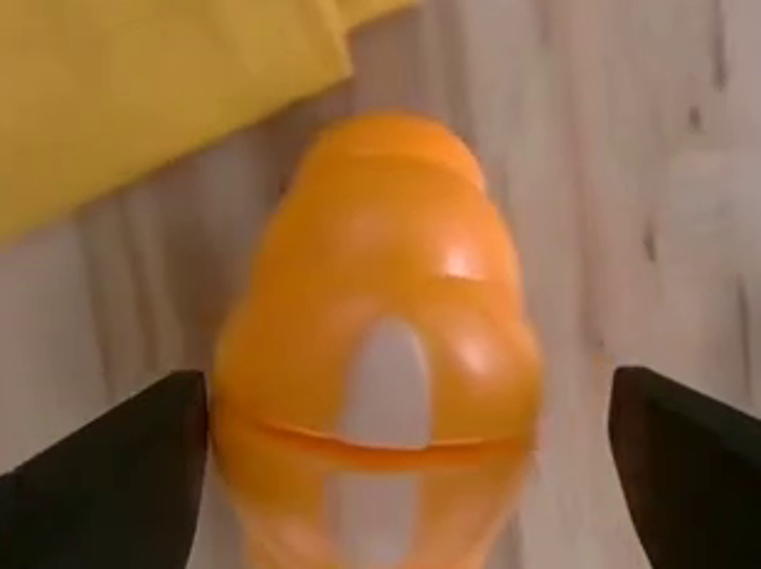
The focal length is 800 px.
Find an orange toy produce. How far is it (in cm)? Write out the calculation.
Pixel: (380, 358)
Edges: (218, 368), (537, 387)
Apparent span = √((537 − 218)² + (387 − 368)²) = 320 px
Actual span ≈ 3.9 cm
Distance from the camera = focal length × actual span / apparent span = 800 × 3.9 / 320 = 9.8 cm
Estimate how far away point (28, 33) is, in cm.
10.5
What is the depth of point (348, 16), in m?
0.106
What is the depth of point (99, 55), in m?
0.105
